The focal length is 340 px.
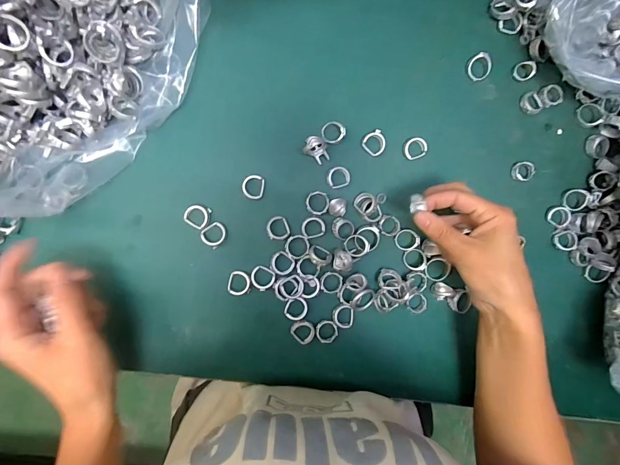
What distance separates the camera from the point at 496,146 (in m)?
0.377

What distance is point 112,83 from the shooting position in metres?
0.282

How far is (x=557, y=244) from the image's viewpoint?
386 millimetres

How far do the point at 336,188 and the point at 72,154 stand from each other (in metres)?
0.252

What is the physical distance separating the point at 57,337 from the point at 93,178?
0.151 metres

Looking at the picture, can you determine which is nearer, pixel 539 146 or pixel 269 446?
pixel 269 446

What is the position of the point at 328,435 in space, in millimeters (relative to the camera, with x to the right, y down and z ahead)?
(12, 135, 225)

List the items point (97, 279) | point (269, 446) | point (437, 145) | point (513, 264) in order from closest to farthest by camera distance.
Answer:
point (269, 446) < point (513, 264) < point (97, 279) < point (437, 145)

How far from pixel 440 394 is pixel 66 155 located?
1.484 ft

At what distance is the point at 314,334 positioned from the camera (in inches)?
13.80

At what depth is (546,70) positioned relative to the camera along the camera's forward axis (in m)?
0.374

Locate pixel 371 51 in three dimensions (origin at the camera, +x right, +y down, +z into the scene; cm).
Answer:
(6.4, -19.0, 35.6)

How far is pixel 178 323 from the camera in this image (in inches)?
13.36

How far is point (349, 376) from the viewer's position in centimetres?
35.0

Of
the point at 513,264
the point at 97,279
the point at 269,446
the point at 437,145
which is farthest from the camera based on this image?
the point at 437,145

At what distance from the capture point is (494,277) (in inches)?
10.67

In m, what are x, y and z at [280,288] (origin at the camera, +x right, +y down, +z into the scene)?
(-0.029, 0.056, 0.340)

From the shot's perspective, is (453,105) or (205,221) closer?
(205,221)

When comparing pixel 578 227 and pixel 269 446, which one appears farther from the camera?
pixel 578 227

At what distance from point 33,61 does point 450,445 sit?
68.8 cm

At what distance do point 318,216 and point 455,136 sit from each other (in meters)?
0.176

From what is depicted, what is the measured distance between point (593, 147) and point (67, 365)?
55.1 centimetres

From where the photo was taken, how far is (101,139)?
0.302m
